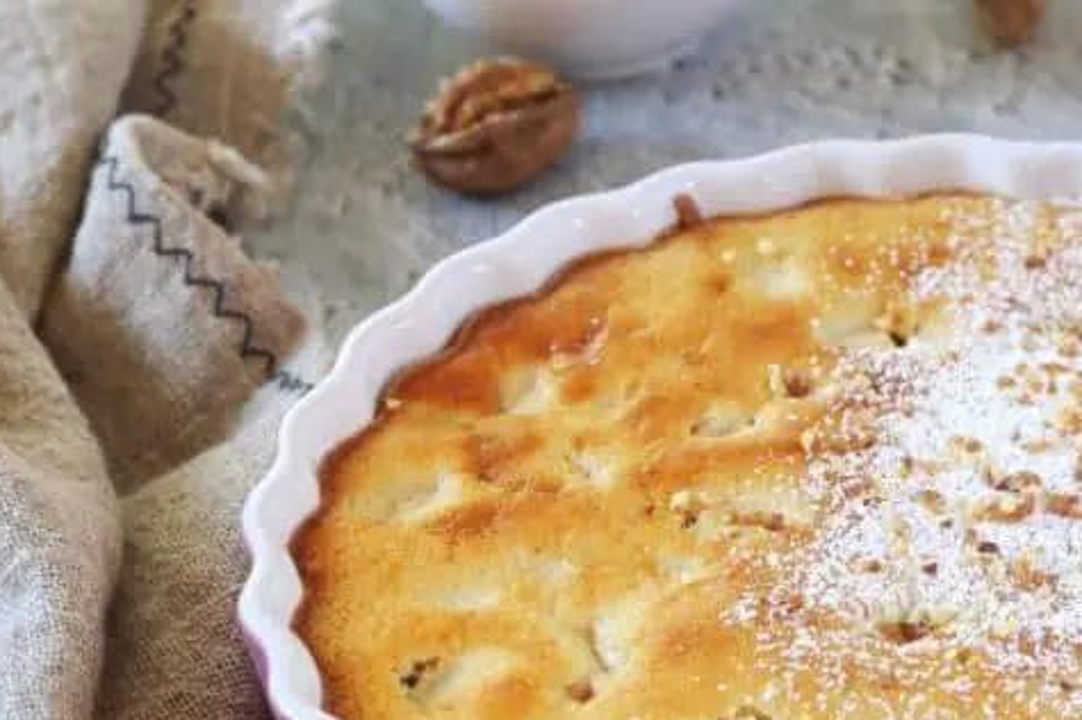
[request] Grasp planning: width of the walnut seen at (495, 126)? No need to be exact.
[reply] It measures about 32 millimeters.
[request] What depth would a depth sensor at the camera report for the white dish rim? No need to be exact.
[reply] Approximately 790 millimeters.
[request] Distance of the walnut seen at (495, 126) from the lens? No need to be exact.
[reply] Close to 849 millimeters.
